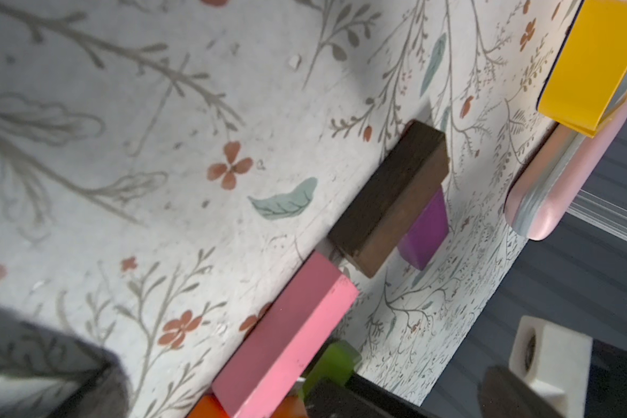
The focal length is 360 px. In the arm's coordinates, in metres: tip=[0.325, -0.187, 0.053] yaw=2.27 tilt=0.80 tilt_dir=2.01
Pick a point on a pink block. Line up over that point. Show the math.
Pink block: at (269, 361)
Going straight down, the gripper lands at: (226, 297)
Gap right in the picture ≈ 0.005 m
Gap up in the picture ≈ -0.028 m
Picture right, in the arm's axes = (cos(yaw), sin(yaw)) = (cos(2.27), sin(2.27)) = (-0.644, 0.765)
Picture up, in the arm's axes = (-sin(yaw), cos(yaw)) = (-0.765, -0.644)
Move = gap right × picture right + gap up × picture up = 0.005 × (-0.644, 0.765) + (-0.028) × (-0.765, -0.644) = (0.018, 0.022) m
New position = tip + move = (0.325, -0.187) + (0.018, 0.022) = (0.343, -0.165) m
Length of the move = √(0.018² + 0.022²) = 0.028 m
Lined up to begin with (within 0.02 m)? 0.028 ≥ 0.02, so no
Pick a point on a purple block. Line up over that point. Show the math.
Purple block: at (419, 245)
Going straight down, the gripper lands at: (226, 297)
Gap right in the picture ≈ 0.099 m
Gap up in the picture ≈ -0.039 m (measured in the arm's xy plane; from this camera angle, the point appears above the landing spot)
Picture right, in the arm's axes = (cos(yaw), sin(yaw)) = (cos(2.27), sin(2.27)) = (-0.644, 0.765)
Picture up, in the arm's axes = (-sin(yaw), cos(yaw)) = (-0.765, -0.644)
Move = gap right × picture right + gap up × picture up = 0.099 × (-0.644, 0.765) + (-0.039) × (-0.765, -0.644) = (-0.034, 0.101) m
New position = tip + move = (0.325, -0.187) + (-0.034, 0.101) = (0.291, -0.086) m
Length of the move = √((-0.034)² + 0.101²) = 0.107 m
Lined up to begin with (within 0.02 m)? 0.107 ≥ 0.02, so no
